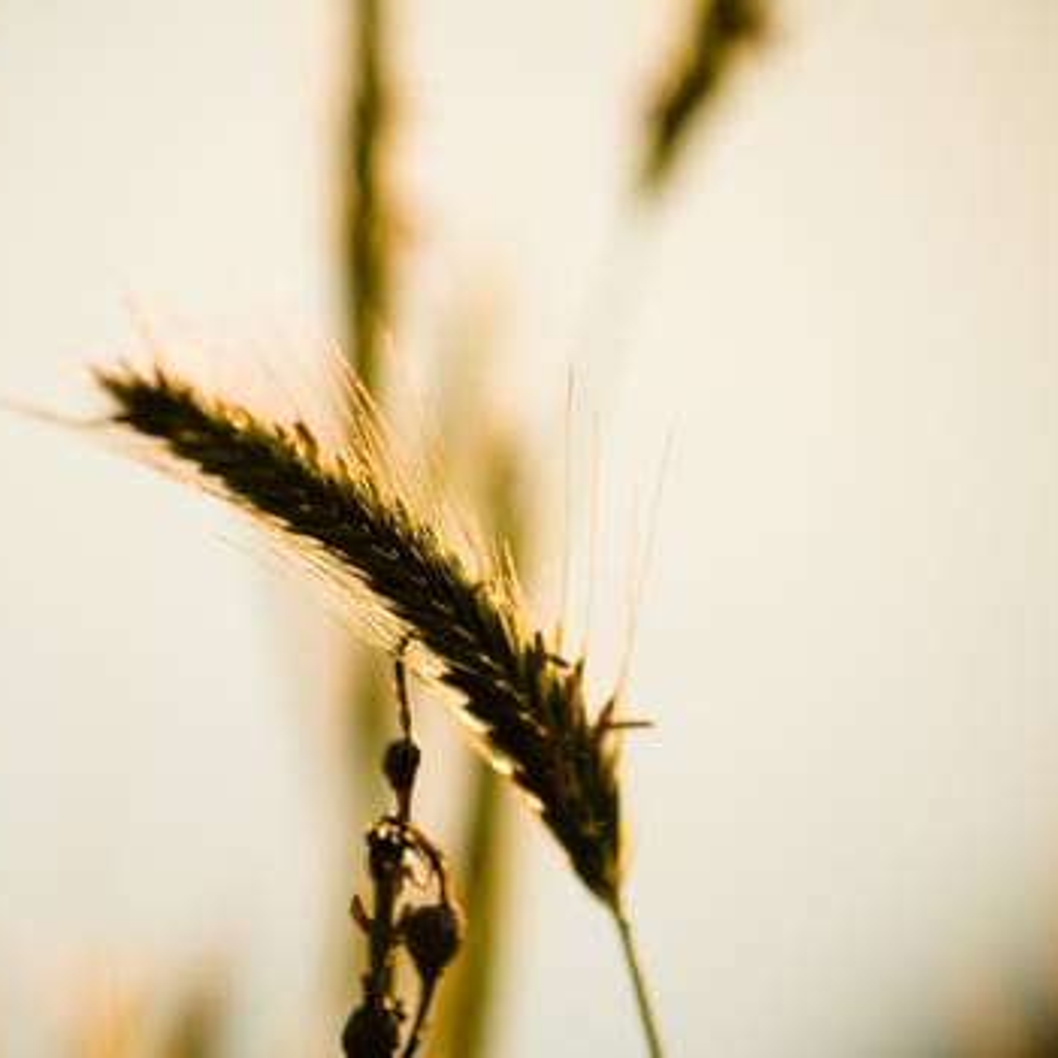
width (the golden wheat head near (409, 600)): 1 centimetre
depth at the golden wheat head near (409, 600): 29 centimetres
